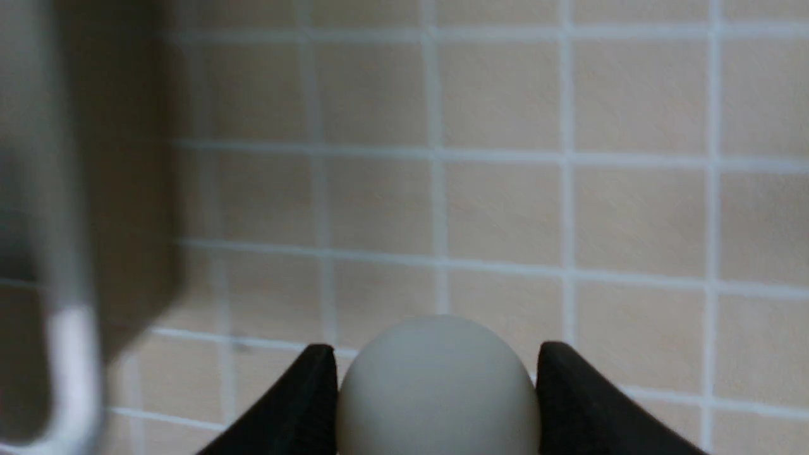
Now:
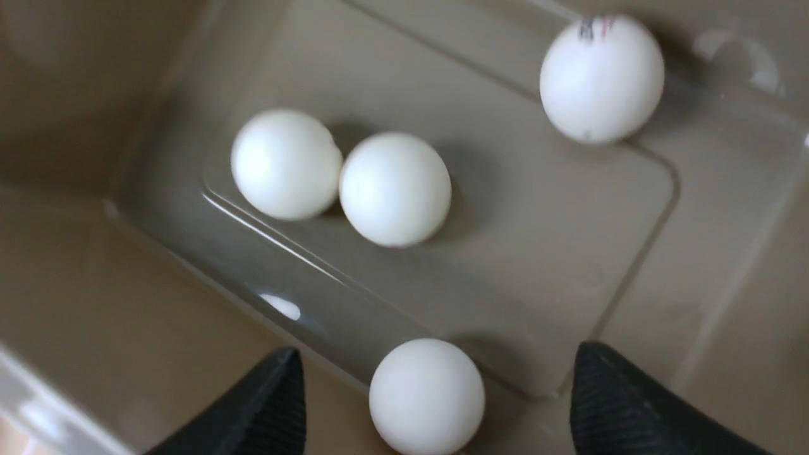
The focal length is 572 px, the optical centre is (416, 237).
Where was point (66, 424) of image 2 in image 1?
out of view
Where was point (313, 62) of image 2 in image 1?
out of view
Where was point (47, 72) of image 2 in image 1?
out of view
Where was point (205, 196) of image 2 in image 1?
out of view
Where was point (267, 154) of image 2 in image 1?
out of view
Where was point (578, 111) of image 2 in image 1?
out of view
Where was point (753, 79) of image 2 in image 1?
out of view
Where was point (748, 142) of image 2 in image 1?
out of view
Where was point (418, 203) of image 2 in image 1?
out of view
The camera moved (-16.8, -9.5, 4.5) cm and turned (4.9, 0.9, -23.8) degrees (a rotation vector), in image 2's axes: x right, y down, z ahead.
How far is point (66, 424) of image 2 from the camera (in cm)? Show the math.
Same point in image 1: out of view, so can't triangulate
Depth by eye ≈ 14.8 cm
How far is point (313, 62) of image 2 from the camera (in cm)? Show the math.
Same point in image 1: out of view, so can't triangulate
Depth by eye ≈ 23.9 cm
